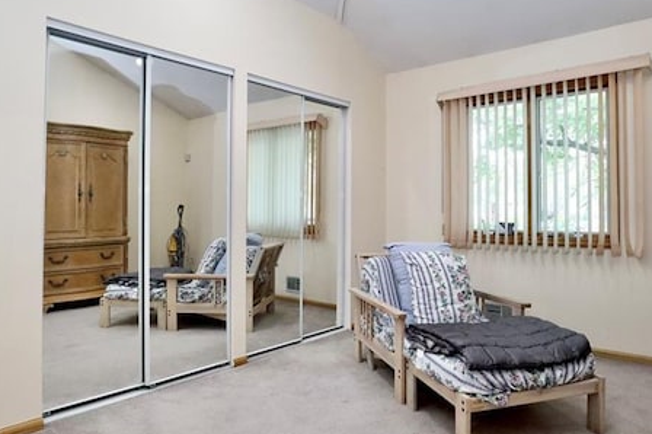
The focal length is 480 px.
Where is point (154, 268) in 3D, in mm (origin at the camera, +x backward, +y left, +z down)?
(-2983, 1051, 314)

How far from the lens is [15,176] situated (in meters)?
2.31

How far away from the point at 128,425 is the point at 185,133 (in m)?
1.72

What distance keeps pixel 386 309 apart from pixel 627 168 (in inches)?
84.6

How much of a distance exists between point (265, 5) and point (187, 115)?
1.09 meters

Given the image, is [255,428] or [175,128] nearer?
[255,428]

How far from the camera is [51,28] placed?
2459 millimetres

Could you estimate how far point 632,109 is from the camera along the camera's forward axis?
3439 mm

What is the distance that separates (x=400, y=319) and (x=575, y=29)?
269 cm

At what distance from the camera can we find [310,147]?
162 inches

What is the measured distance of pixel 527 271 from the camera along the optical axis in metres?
4.02

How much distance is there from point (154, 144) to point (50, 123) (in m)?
0.58

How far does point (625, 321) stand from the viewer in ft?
11.7

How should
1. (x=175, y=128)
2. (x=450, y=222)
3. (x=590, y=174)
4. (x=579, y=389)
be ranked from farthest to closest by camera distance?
(x=450, y=222) → (x=590, y=174) → (x=175, y=128) → (x=579, y=389)

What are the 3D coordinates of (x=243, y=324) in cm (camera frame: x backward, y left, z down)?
(-345, 58, 75)

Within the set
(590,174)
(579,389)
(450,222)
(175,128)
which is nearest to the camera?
(579,389)

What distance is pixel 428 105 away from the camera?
4.57m

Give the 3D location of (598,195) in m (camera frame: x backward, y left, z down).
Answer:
(-3.58, -2.05, -0.16)

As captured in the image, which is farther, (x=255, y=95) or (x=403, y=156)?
(x=403, y=156)

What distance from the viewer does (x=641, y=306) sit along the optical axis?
3513 mm

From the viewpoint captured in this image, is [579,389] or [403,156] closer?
[579,389]

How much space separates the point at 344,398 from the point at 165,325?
1.21 meters

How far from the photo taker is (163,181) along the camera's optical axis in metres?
3.00
